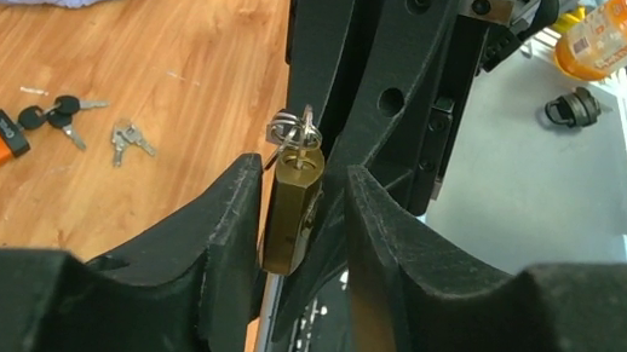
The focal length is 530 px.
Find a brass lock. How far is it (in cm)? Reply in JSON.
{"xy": [299, 161], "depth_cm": 14.1}
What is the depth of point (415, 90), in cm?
16.7
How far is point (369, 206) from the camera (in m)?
0.105
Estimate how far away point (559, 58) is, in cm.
89.8
